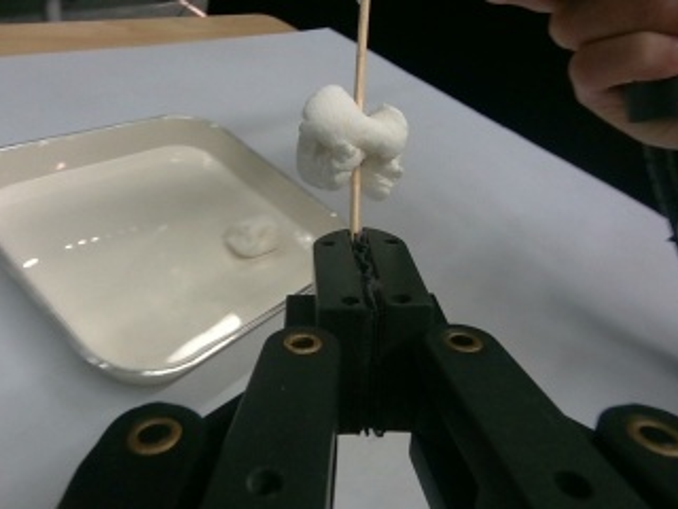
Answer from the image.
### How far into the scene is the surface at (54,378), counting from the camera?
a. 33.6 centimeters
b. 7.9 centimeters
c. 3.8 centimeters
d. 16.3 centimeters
d

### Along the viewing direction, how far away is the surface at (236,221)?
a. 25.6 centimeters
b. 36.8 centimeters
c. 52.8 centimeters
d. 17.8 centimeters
a

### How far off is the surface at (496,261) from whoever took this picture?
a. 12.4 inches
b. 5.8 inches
a

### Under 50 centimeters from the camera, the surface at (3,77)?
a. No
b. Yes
b

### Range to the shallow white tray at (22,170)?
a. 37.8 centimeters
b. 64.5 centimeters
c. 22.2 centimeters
c

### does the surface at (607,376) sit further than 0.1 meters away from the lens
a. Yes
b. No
a

